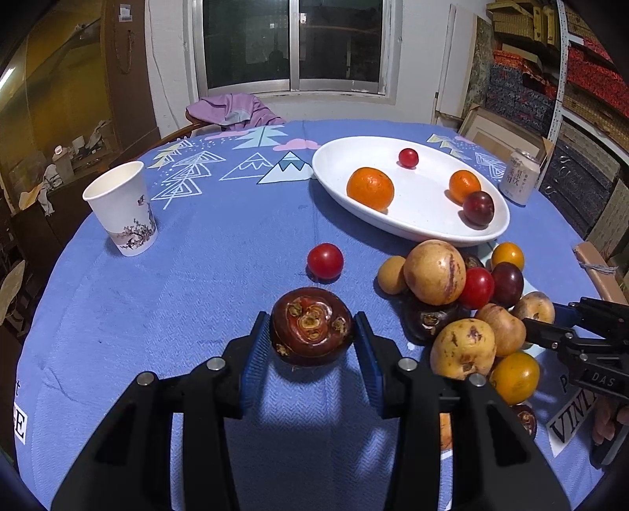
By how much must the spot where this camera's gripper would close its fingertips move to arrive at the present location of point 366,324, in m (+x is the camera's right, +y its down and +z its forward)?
(0.026, -0.004, -0.023)

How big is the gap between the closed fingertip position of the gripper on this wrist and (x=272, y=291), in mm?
60

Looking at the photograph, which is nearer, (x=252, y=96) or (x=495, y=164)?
(x=495, y=164)

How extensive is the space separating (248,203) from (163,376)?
0.205 metres

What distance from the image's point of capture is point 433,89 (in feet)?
3.550

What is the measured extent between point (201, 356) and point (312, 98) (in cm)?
137.8

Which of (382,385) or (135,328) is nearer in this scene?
(382,385)

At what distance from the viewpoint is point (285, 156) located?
0.364 m

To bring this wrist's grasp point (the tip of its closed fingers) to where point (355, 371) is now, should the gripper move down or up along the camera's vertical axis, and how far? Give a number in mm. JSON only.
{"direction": "down", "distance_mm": 36}

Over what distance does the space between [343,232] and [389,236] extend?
46mm

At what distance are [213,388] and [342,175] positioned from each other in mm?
283

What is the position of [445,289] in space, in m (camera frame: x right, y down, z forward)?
(0.082, 0.019, 0.130)

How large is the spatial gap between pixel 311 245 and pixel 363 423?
0.153 meters

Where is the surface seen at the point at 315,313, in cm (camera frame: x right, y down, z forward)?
(0.2, 2.5, 11.1)

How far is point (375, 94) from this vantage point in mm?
1181

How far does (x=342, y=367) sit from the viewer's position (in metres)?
0.141

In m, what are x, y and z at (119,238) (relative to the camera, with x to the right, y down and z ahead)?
(-0.194, -0.021, 0.189)

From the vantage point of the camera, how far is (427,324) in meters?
0.140

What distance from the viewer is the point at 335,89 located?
1.181 m

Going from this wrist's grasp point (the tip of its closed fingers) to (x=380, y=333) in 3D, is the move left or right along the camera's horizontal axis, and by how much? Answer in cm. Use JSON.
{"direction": "right", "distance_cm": 4.9}

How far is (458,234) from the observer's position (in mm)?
223

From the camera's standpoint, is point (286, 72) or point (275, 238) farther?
point (286, 72)

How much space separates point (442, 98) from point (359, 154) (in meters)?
1.383

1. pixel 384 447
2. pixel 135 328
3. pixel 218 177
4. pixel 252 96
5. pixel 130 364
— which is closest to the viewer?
pixel 384 447

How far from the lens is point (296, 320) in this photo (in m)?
0.110

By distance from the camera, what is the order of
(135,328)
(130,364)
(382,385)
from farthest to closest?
(135,328) > (130,364) > (382,385)

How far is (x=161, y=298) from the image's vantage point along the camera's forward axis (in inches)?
6.82
